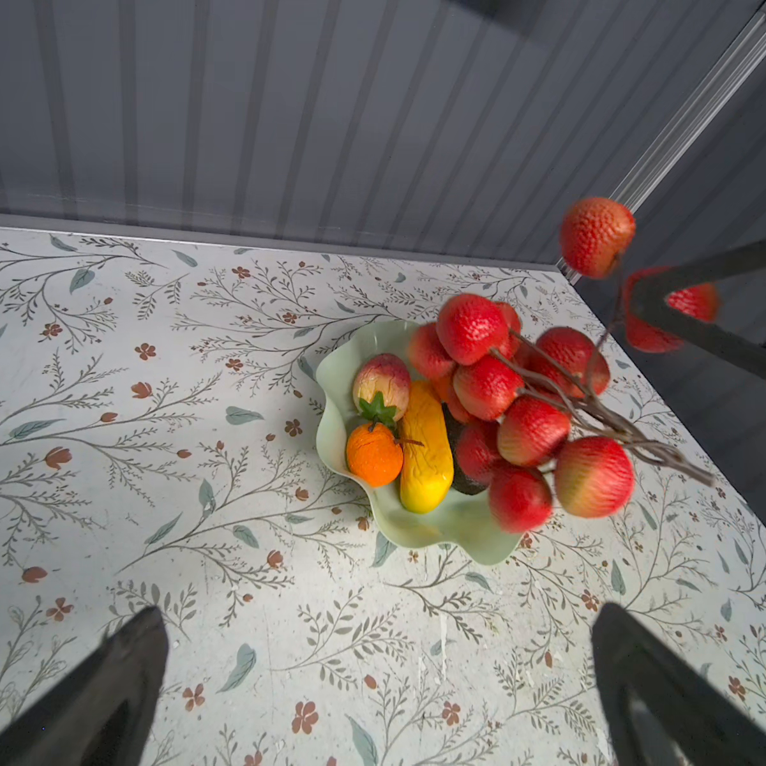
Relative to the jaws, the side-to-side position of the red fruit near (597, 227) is eleven centimetres to the right.
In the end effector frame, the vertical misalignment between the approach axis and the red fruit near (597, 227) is six centimetres up.
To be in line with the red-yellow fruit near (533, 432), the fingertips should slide nine centimetres to the right.
